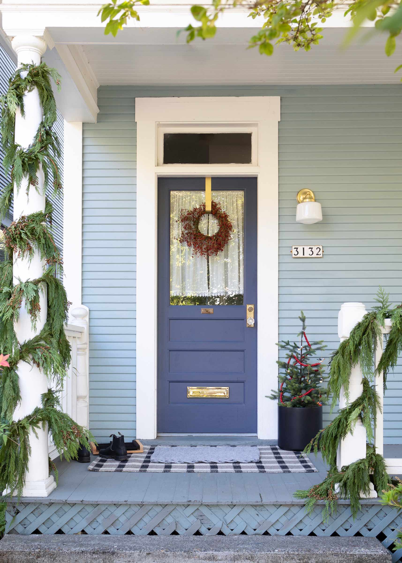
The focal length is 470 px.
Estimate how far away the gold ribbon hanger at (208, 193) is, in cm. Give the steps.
Edges: (208, 177), (208, 213)
Physical span ≈ 29.1 cm
Span in the image = 213 - 177 = 36 px
Distance from the camera = focal length × physical span / span in the image = 470 × 29.1 / 36 = 379.9 cm
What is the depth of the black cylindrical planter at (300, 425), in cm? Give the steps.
Edges: (300, 407), (300, 451)
Physical span ≈ 28.7 cm
Span in the image = 451 - 407 = 44 px
Distance from the camera = focal length × physical span / span in the image = 470 × 28.7 / 44 = 306.6 cm
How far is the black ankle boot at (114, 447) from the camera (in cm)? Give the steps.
Edges: (99, 451), (127, 451)
Physical span ≈ 17.7 cm
Span in the image = 127 - 99 = 28 px
Distance from the camera = focal length × physical span / span in the image = 470 × 17.7 / 28 = 297.1 cm
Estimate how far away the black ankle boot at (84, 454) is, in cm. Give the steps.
Edges: (82, 445), (82, 462)
Physical span ≈ 11.1 cm
Span in the image = 462 - 445 = 17 px
Distance from the camera = focal length × physical span / span in the image = 470 × 11.1 / 17 = 306.9 cm
